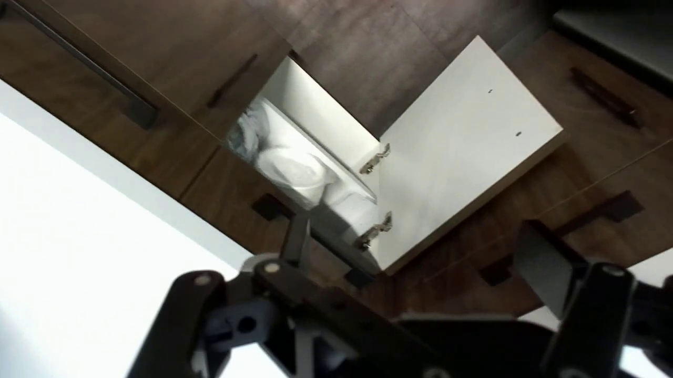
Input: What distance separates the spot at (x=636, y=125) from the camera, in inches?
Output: 23 inches from the camera.
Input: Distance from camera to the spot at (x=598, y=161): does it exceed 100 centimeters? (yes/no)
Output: No
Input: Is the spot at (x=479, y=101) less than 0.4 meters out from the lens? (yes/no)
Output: No
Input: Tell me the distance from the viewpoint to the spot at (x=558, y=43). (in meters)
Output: Its depth is about 0.91 meters.
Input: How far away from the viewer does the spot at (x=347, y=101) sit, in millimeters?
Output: 1157 millimeters from the camera.
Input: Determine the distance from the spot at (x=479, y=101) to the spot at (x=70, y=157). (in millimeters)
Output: It comes to 711 millimeters.
